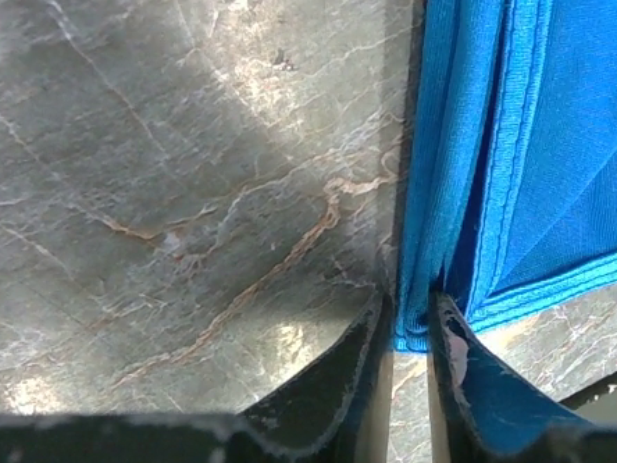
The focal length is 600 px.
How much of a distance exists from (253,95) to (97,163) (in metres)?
0.029

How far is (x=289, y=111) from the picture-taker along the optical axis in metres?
0.117

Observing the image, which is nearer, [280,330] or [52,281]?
[52,281]

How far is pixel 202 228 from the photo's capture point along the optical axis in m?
0.122

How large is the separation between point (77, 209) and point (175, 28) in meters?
0.035

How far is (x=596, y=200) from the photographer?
16.0cm

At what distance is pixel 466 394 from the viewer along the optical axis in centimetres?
8.4

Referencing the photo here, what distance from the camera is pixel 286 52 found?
0.111m

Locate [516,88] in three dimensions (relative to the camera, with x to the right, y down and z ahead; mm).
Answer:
(44, -30, 122)

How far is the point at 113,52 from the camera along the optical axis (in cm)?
10.1

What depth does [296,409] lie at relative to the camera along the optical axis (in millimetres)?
83

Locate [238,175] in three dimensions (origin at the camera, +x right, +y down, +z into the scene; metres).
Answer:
(-0.013, -0.011, 0.119)

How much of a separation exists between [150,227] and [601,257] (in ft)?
0.423

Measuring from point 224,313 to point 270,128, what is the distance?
1.64 inches

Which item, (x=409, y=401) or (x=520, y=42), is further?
(x=409, y=401)

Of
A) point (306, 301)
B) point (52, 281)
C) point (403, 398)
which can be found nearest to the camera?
point (52, 281)

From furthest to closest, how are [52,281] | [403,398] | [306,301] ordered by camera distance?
[403,398] → [306,301] → [52,281]

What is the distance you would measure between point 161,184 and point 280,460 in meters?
0.081

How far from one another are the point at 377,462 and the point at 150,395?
0.055 metres

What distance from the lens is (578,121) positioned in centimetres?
14.2

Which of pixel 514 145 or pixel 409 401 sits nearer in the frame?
pixel 514 145

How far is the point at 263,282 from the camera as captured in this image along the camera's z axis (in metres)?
0.134

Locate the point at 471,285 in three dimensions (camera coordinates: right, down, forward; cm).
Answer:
(4.1, 1.4, 14.5)
